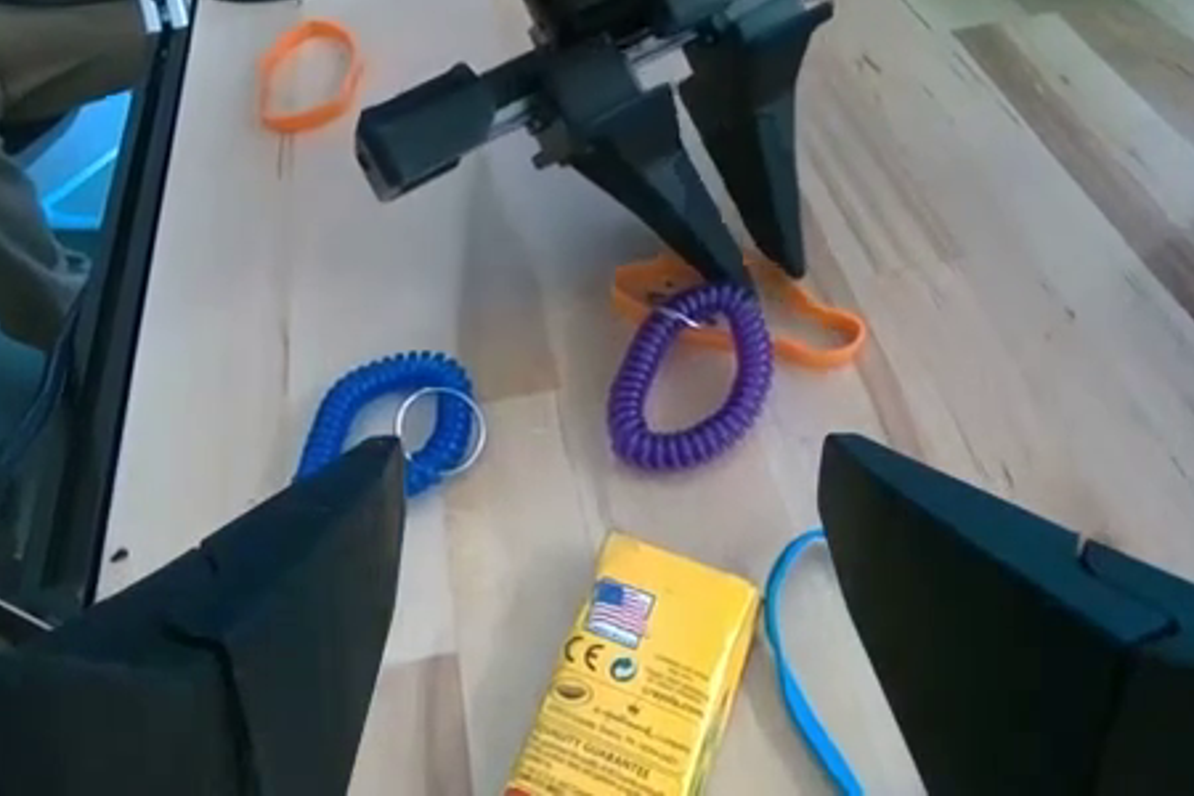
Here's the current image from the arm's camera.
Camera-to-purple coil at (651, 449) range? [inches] About 9.1 inches from the camera.
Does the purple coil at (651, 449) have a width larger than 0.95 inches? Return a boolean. True
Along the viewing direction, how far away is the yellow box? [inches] Close to 7.2 inches.
